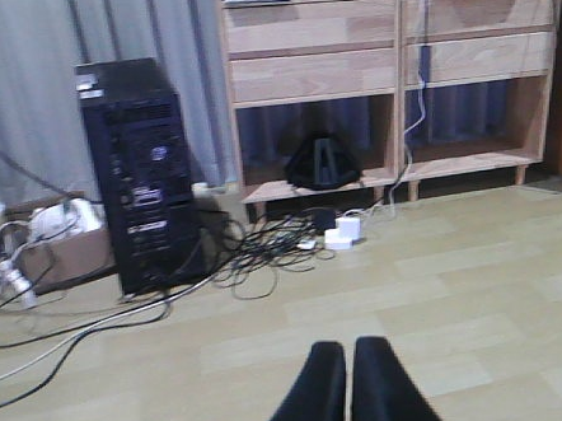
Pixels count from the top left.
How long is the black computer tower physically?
Roughly 0.73 m

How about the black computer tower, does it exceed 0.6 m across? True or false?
False

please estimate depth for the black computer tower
Roughly 1.65 m

